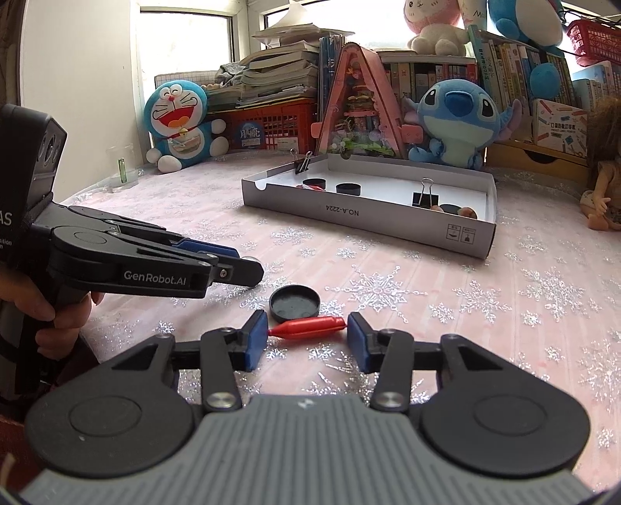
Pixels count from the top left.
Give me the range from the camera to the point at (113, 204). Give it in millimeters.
465 millimeters
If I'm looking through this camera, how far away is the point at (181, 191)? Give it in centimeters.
47.8 centimeters
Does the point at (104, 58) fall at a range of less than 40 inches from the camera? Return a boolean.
true
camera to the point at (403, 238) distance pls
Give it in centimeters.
26.9 centimeters
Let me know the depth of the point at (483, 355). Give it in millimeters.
70 millimeters
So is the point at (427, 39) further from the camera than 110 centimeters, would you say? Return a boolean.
false
